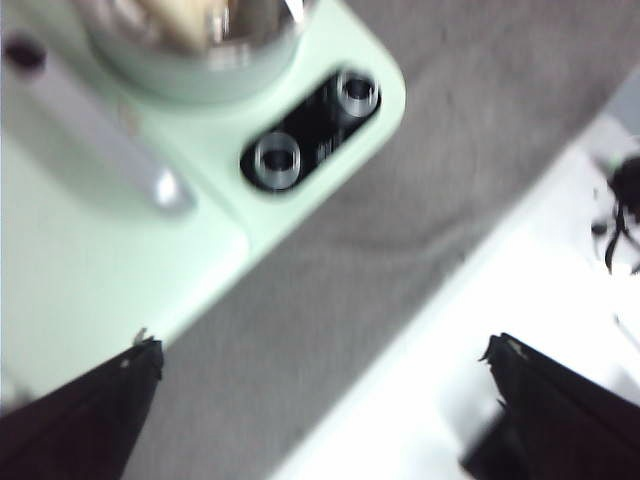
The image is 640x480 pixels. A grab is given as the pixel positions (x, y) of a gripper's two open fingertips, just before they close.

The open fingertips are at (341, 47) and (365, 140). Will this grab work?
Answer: Yes

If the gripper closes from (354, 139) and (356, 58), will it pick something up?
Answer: Yes

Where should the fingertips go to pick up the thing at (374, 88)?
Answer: [[350, 138], [354, 56]]

